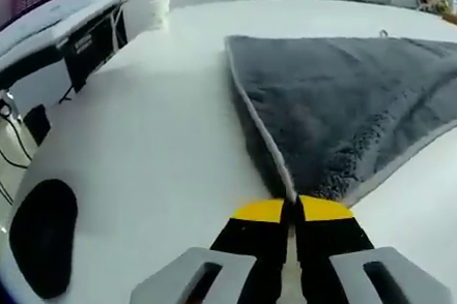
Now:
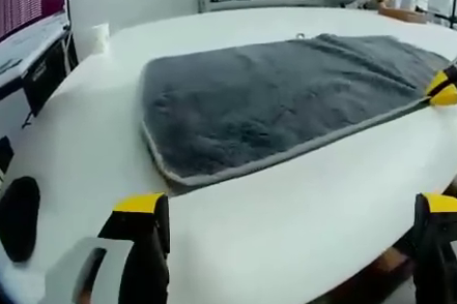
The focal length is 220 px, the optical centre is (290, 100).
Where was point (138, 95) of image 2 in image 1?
[217, 79]
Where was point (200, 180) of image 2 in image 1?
hidden
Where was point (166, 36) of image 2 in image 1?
[235, 17]
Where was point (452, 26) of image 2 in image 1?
out of view
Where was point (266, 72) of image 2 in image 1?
[371, 70]
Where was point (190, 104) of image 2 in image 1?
[296, 99]
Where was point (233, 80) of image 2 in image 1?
[338, 74]
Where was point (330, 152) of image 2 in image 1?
out of view
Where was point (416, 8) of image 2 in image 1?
out of view
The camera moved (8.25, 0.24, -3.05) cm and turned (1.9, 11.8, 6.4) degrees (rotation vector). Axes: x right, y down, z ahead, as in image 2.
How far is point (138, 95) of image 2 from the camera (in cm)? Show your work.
Same point in image 1: (217, 79)
Lens distortion: too large to triangulate
Depth ≈ 27.7 cm
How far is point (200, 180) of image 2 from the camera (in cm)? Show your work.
Same point in image 1: hidden, so can't triangulate
Depth ≈ 15.6 cm
